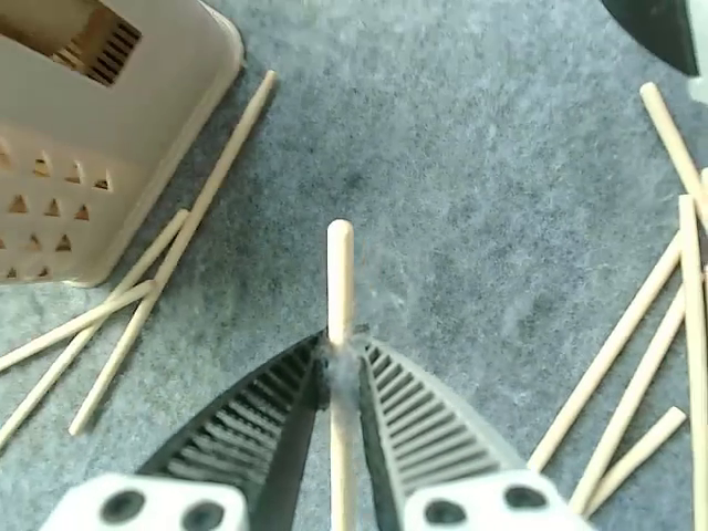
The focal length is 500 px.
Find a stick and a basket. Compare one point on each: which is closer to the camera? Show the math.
Stick: pixel (239, 135), depth ≈ 21.9 cm
Basket: pixel (104, 110), depth ≈ 17.7 cm
Comparison: 17.7 < 21.9
Closer: basket
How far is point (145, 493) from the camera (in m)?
0.075
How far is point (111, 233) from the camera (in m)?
0.224
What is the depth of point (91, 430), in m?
0.239
